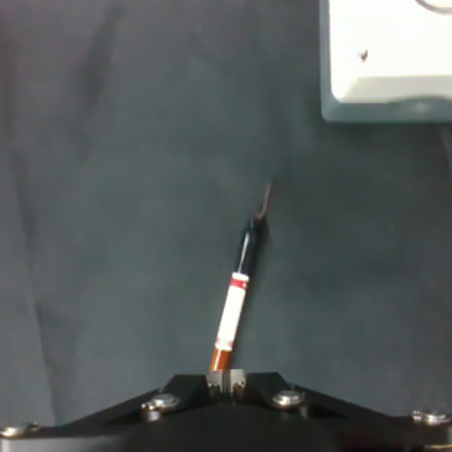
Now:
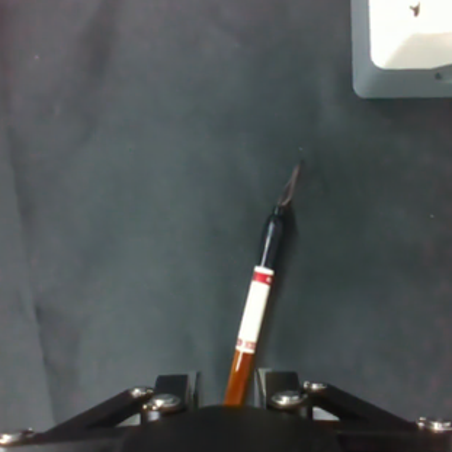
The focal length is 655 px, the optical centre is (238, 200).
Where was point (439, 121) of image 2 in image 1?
[399, 143]
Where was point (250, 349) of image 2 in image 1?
[228, 347]
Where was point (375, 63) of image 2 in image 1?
[335, 96]
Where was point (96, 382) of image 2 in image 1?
[90, 377]
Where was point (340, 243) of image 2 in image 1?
[309, 253]
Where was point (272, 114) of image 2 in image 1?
[249, 136]
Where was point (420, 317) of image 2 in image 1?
[380, 320]
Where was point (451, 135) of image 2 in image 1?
[409, 157]
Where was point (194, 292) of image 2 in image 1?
[177, 297]
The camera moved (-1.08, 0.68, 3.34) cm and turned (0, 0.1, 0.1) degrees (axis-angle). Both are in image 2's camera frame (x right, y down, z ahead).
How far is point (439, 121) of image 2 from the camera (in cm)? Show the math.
In image 1: (399, 143)
Lens distortion: small
Without the rotation = (399, 143) rotated by (0, -0.1, -0.1) degrees = (398, 143)
Parallax in x = 398 − 439 = -41 px
Pixels from centre = 398 − 238 = 160 px
Depth = (focal length × move right − pixels from centre × move ahead) ÷ parallax = (655 × (-1.08) − 160 × 3.34) ÷ (-41) = (-707.4 − 534.4) ÷ (-41) = -1241.8 ÷ (-41) = 30.3 cm
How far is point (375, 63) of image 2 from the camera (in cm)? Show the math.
In image 1: (335, 96)
Lens distortion: small
Without the rotation = (335, 96) rotated by (0, -0.1, -0.1) degrees = (334, 96)
Parallax in x = 334 − 375 = -41 px
Pixels from centre = 334 − 238 = 96 px
Depth = (focal length × move right − pixels from centre × move ahead) ÷ parallax = (655 × (-1.08) − 96 × 3.34) ÷ (-41) = (-707.4 − 320.64) ÷ (-41) = -1028.04 ÷ (-41) = 25.1 cm
